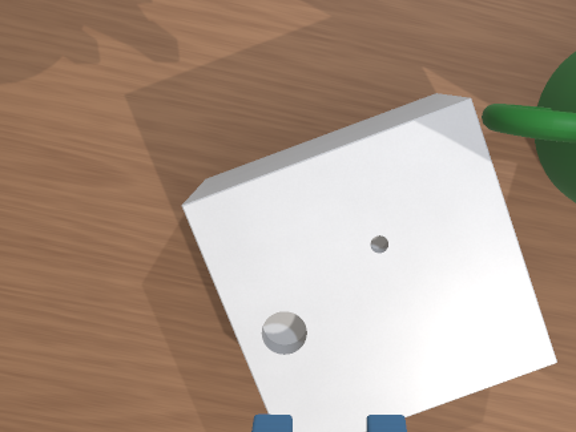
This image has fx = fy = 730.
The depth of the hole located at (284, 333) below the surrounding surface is 1.0 centimeters.
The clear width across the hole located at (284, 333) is 1.6 centimeters.
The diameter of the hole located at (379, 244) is 0.6 centimeters.
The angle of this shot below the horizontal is 79°.
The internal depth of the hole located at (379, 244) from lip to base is 0.7 centimeters.
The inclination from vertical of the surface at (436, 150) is 90°.
